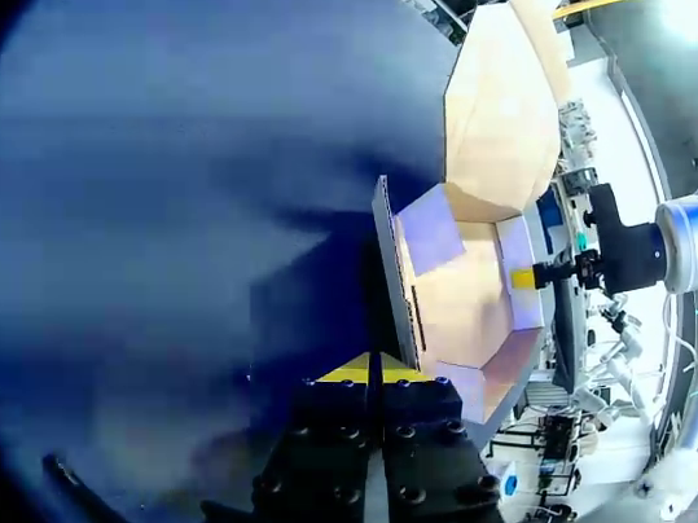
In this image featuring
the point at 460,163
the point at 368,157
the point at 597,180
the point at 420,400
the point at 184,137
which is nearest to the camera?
the point at 420,400

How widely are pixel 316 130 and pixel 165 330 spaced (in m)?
0.125

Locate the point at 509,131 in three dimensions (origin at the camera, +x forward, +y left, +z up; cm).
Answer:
(15.6, -11.4, 9.4)

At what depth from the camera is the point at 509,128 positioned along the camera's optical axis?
6.07 inches

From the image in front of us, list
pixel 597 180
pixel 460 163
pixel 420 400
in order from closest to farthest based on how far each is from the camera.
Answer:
pixel 420 400
pixel 460 163
pixel 597 180

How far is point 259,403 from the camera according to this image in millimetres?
96

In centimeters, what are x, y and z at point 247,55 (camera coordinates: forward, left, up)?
(11.6, 6.2, 11.7)

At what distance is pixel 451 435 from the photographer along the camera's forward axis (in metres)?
0.061

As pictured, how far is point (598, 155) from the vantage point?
9.005ft

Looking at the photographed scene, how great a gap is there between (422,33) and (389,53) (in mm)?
210

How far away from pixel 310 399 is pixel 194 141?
10.9cm

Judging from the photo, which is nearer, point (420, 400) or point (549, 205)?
point (420, 400)

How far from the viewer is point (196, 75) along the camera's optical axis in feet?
0.315

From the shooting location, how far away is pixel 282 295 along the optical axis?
0.371 ft

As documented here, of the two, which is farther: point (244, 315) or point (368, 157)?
point (368, 157)

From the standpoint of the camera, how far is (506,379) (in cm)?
17.9

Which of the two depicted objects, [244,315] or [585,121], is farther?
[585,121]

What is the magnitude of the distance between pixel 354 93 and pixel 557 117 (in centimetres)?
22.7

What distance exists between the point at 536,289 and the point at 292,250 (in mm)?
259

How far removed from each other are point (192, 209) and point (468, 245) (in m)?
0.217

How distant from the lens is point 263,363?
10.1 cm

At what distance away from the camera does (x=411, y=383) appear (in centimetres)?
8.3

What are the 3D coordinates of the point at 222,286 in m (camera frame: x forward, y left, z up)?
(0.097, 0.049, -0.010)
